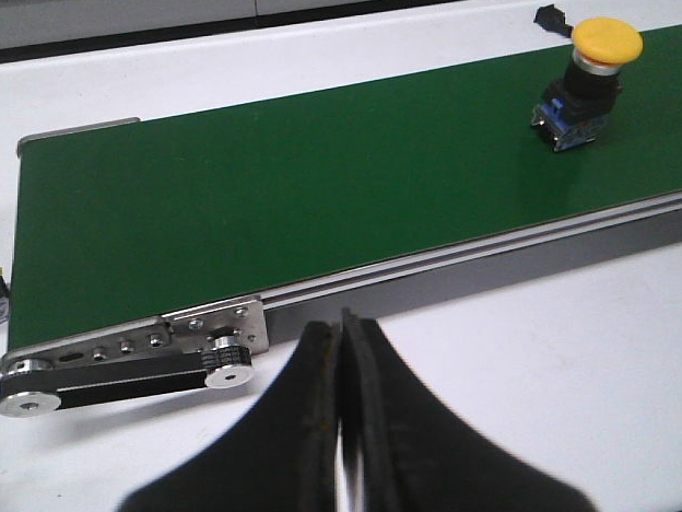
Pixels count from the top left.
From the viewpoint of this photo, the surface at (x=11, y=448) is 31.5cm away.
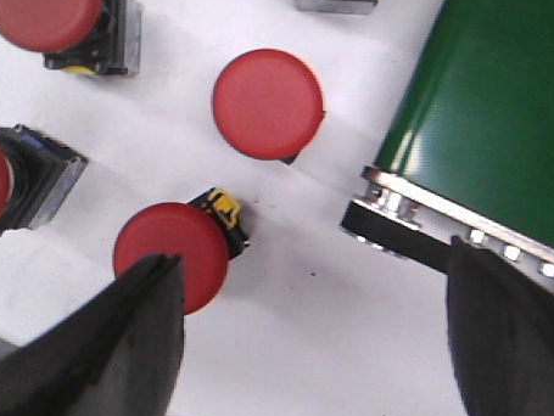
From the viewpoint of this photo, the surface at (x=269, y=123) is 20.3cm away.
